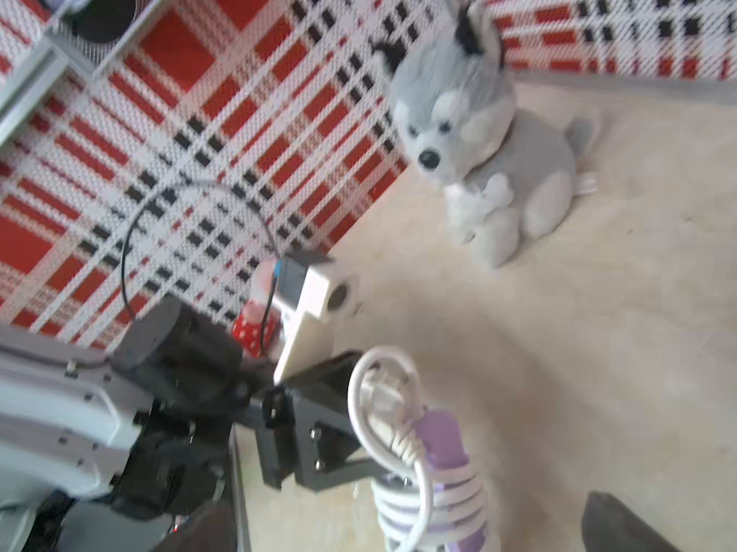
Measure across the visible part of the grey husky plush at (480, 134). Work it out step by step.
Real size ≈ 21.6 cm
Edges: (429, 42), (538, 237)
Apparent size = √((538 − 429)² + (237 − 42)²) = 223 px
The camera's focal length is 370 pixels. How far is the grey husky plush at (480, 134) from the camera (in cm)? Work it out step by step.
Depth = focal length × real size / apparent size = 370 × 21.6 / 223 = 35.8 cm
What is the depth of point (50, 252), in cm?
56.6
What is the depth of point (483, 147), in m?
0.333
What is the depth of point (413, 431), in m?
0.217
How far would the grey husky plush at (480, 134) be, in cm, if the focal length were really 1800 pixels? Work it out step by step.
Depth = focal length × real size / apparent size = 1800 × 21.6 / 223 = 174.3 cm
